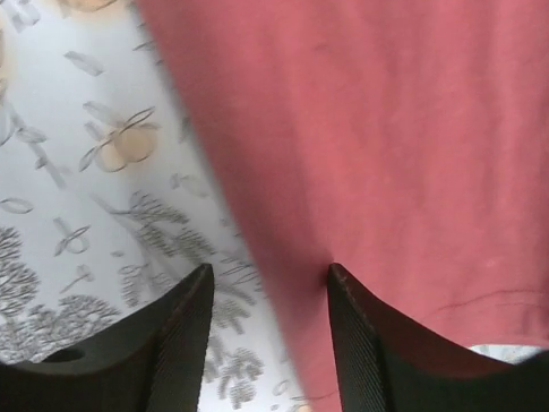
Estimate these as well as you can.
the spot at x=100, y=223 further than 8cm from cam Yes
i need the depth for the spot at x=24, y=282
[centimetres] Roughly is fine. 13cm
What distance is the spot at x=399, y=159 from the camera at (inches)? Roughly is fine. 6in
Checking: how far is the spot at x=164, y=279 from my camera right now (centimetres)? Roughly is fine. 15cm
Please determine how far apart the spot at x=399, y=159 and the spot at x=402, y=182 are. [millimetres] 9mm
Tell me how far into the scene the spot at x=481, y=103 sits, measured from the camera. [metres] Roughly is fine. 0.15m
